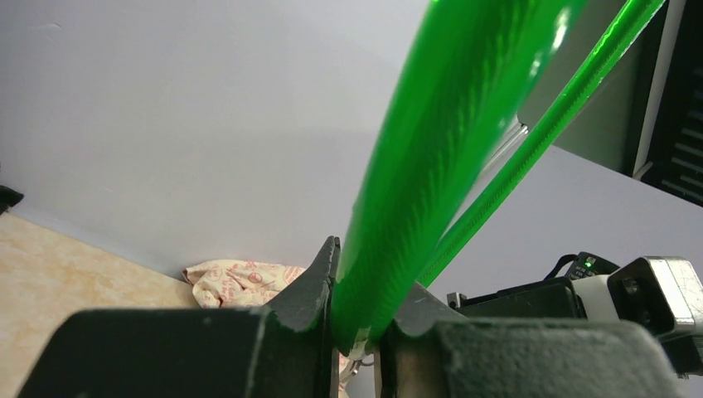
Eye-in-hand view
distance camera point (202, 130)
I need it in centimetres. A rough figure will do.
63 centimetres
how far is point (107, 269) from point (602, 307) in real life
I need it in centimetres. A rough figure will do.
67 centimetres
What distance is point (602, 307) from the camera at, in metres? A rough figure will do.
0.22 metres
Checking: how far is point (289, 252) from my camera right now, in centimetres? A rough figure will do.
90 centimetres
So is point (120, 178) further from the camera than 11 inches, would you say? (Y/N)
Y
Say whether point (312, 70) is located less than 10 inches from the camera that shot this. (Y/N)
N
